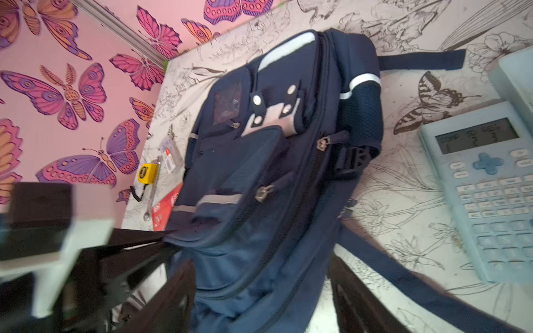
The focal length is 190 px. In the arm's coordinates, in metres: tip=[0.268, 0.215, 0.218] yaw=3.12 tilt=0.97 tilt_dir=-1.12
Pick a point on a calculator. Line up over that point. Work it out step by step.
Calculator: pixel (478, 144)
Going straight down, the gripper lands at: (342, 248)
Offset right in the picture ~ 0.156 m
Offset up in the picture ~ 0.100 m
Picture right, in the arm's axes = (cos(yaw), sin(yaw)) = (cos(3.12), sin(3.12)) = (-1.000, 0.022)
Picture up, in the arm's axes = (-sin(yaw), cos(yaw)) = (-0.022, -1.000)
Move = offset right * picture right + offset up * picture up = 0.156 * (-1.000, 0.022) + 0.100 * (-0.022, -1.000) = (-0.158, -0.097) m
Target = tip + move = (0.268, 0.215) + (-0.158, -0.097) = (0.110, 0.118) m
Distance to move = sqrt((-0.158)**2 + (-0.097)**2) = 0.185 m
Lined up to begin with (within 0.02 m)? 0.185 >= 0.02, so no
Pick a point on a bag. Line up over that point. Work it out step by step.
Bag: pixel (271, 250)
Going straight down, the gripper lands at: (342, 248)
Offset right in the picture ~ -0.035 m
Offset up in the picture ~ 0.003 m
Picture right, in the arm's axes = (cos(yaw), sin(yaw)) = (cos(3.12), sin(3.12)) = (-1.000, 0.022)
Picture up, in the arm's axes = (-sin(yaw), cos(yaw)) = (-0.022, -1.000)
Move = offset right * picture right + offset up * picture up = -0.035 * (-1.000, 0.022) + 0.003 * (-0.022, -1.000) = (0.035, -0.004) m
Target = tip + move = (0.268, 0.215) + (0.035, -0.004) = (0.303, 0.211) m
Distance to move = sqrt(0.035**2 + (-0.004)**2) = 0.035 m
Lined up to begin with (within 0.02 m)? 0.035 >= 0.02, so no
